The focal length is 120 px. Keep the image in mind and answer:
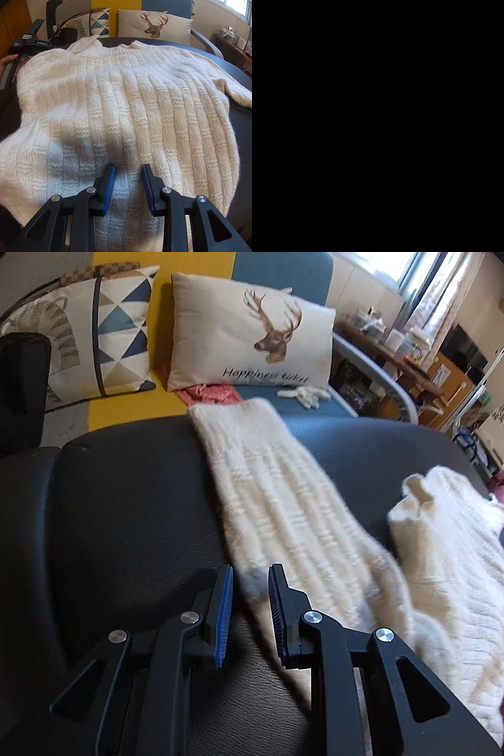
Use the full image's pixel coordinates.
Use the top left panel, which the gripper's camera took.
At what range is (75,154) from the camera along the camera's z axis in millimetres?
112

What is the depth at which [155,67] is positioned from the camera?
0.199 metres

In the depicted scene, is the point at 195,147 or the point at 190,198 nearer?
the point at 190,198

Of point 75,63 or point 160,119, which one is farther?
point 75,63

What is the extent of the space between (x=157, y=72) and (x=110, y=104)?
10.4 centimetres

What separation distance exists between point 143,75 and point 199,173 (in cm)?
14.5

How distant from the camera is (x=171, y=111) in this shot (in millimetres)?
131

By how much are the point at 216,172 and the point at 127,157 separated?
102 millimetres

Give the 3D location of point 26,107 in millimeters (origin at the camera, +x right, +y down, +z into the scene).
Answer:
(-171, -35, 152)

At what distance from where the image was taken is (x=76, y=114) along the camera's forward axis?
12.6cm

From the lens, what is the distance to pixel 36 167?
0.091m

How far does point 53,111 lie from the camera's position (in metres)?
0.146

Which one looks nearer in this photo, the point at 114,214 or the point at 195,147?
the point at 114,214

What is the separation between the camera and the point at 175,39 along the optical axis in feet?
1.968

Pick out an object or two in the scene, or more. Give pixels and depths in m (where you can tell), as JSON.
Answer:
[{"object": "cluttered desk", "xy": [248, 48]}, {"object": "cream ribbed knit sweater", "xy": [131, 97], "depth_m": 0.138}]

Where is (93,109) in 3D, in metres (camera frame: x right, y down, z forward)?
(-0.036, -0.018, 0.127)

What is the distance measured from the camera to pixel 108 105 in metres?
0.130
